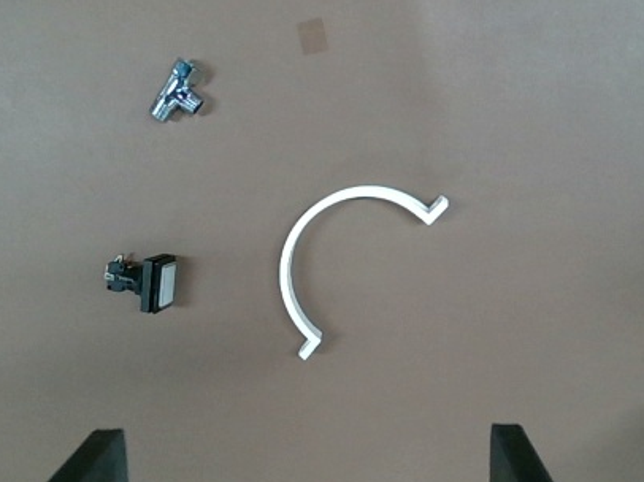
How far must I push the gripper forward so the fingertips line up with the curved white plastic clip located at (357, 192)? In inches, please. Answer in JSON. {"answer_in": 15.7}
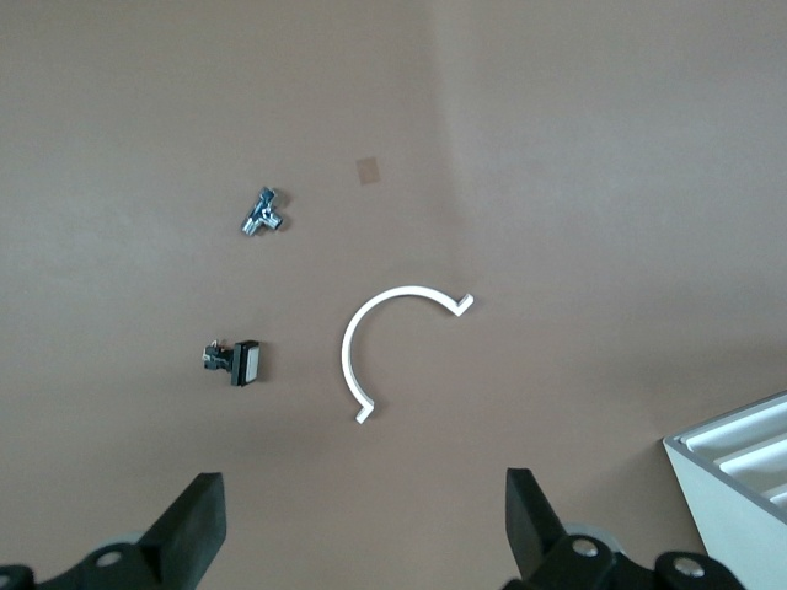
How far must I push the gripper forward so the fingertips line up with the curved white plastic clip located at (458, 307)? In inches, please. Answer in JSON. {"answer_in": 15.3}
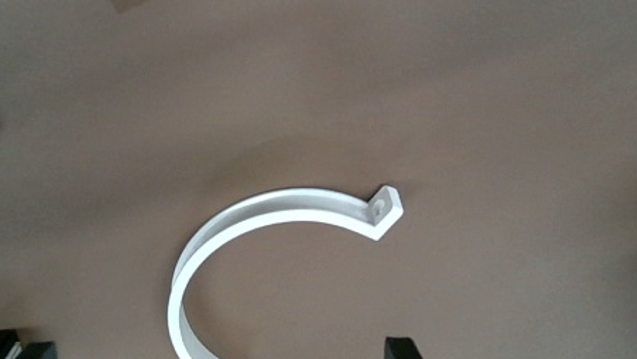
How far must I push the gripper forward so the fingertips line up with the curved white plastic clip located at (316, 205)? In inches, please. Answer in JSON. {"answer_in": 6.3}
